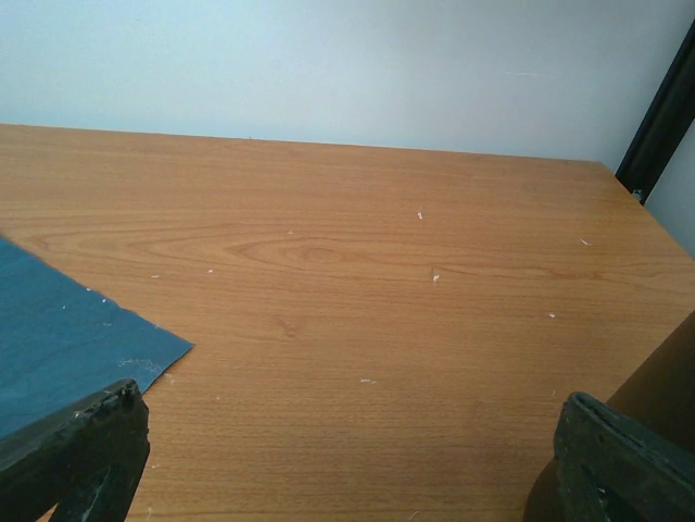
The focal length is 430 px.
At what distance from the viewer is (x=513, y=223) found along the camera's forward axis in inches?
13.86

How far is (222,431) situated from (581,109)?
0.448 m

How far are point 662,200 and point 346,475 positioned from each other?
17.47 inches

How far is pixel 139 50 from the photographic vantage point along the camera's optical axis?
0.412 m

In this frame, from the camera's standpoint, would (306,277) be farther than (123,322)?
Yes

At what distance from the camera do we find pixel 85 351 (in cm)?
22.9

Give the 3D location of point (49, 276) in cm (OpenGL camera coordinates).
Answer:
(-19.3, -1.2, -27.3)

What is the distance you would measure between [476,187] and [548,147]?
0.132 meters

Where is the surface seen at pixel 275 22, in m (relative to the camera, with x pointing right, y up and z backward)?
(-0.067, 0.220, -0.393)

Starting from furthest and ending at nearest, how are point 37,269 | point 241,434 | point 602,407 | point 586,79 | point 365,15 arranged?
point 586,79 > point 365,15 > point 37,269 > point 241,434 > point 602,407

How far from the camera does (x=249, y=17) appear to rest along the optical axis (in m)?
0.392

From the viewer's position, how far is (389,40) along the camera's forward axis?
0.400 m

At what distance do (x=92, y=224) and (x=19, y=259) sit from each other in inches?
2.09

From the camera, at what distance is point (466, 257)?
0.313 m

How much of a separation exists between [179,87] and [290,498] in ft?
1.327

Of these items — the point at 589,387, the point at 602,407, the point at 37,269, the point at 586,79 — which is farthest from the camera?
the point at 586,79

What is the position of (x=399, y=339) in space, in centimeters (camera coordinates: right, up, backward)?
(3.0, -4.7, -24.8)

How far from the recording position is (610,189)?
408 mm

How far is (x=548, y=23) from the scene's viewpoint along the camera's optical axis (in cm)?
38.7

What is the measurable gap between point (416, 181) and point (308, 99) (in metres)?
0.143

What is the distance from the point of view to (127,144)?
431 millimetres

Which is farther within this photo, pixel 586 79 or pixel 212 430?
pixel 586 79

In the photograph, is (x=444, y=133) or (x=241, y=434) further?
(x=444, y=133)
